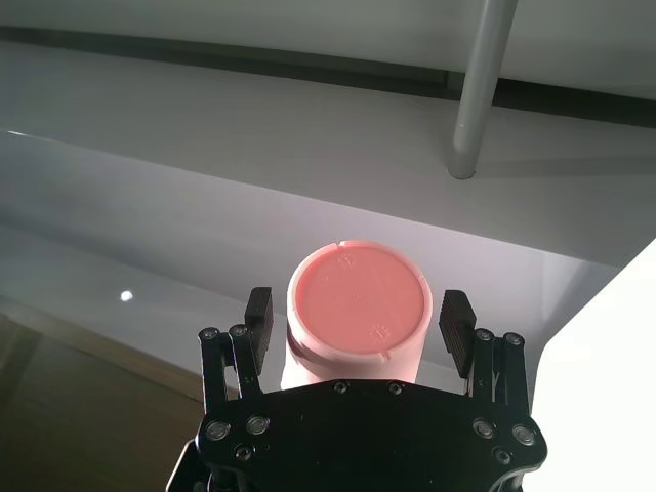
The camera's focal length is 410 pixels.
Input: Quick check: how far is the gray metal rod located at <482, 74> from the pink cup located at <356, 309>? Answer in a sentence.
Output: That's roughly 565 mm.
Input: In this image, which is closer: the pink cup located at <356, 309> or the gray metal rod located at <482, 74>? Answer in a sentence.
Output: The pink cup is closer to the camera.
